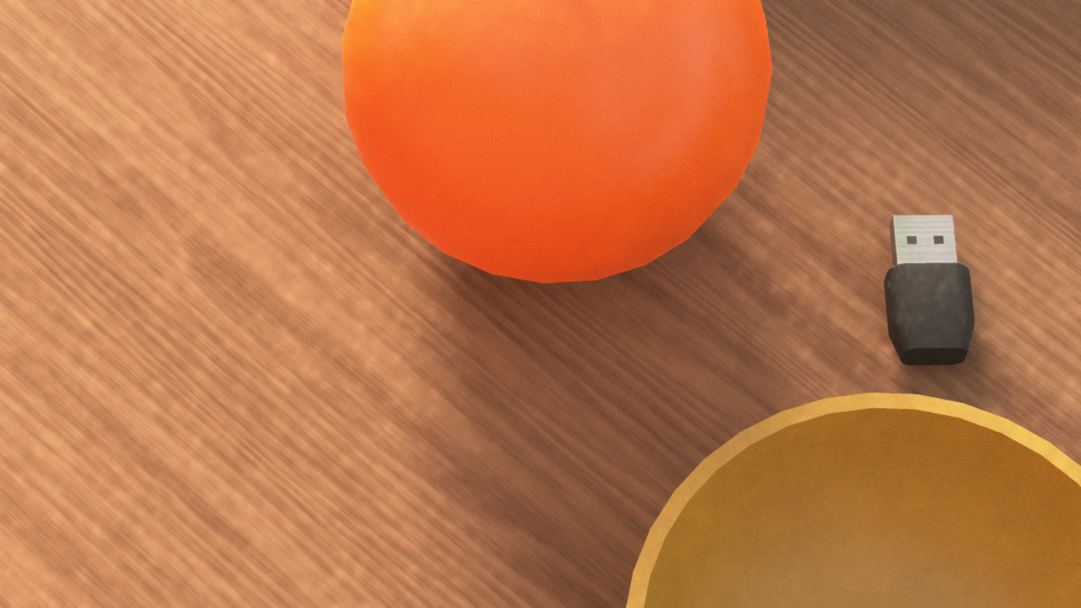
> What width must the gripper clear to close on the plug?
0.016 meters
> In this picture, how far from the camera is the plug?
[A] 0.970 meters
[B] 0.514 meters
B
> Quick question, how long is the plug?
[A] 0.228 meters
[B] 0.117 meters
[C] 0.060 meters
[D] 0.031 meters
D
